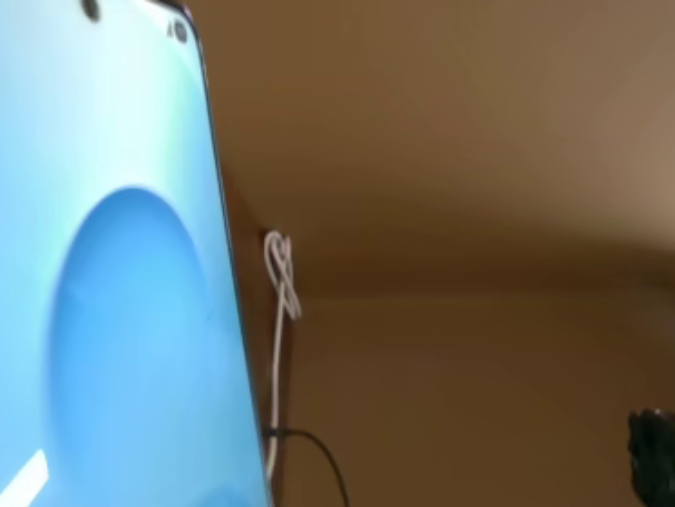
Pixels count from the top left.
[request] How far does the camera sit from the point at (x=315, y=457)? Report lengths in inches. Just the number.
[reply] 34.8
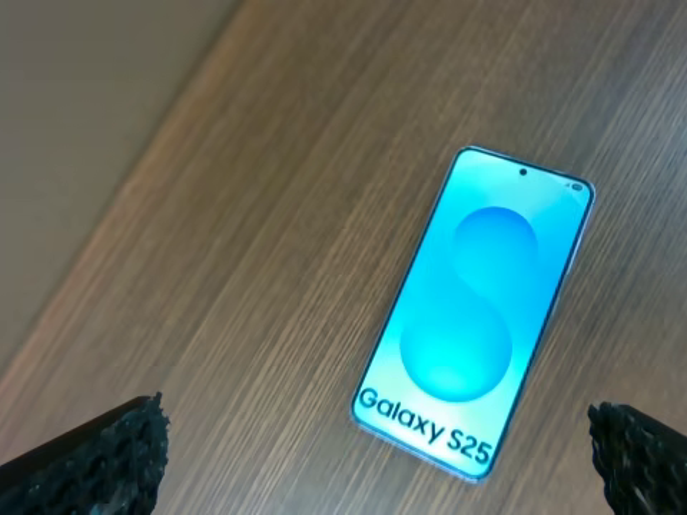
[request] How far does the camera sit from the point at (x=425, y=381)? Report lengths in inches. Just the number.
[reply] 8.2
